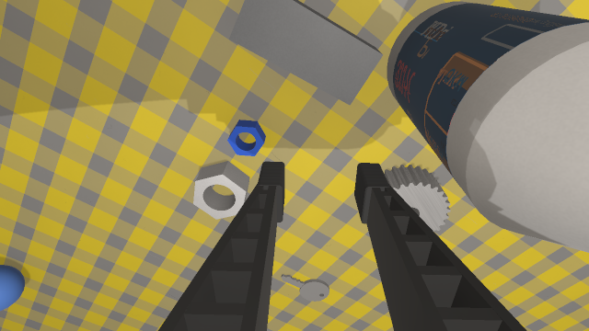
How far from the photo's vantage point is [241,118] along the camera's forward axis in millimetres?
193

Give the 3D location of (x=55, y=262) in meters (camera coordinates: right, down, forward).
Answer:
(-0.199, 0.081, 0.264)

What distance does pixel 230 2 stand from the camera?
16.1cm

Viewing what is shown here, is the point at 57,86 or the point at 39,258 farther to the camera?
the point at 39,258

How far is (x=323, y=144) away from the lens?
20.1 centimetres

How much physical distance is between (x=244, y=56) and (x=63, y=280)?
0.842ft

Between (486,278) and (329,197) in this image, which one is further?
(486,278)

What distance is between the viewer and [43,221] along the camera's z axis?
241 millimetres

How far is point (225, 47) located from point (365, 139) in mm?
98

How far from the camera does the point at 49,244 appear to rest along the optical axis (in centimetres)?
25.3

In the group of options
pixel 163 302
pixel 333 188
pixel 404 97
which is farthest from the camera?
pixel 163 302

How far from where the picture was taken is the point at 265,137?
0.196m

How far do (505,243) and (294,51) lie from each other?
213mm

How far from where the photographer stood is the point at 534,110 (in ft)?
0.241

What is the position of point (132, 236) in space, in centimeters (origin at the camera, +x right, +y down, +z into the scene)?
(-12.6, 5.5, 24.6)

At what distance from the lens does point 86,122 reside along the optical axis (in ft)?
0.649
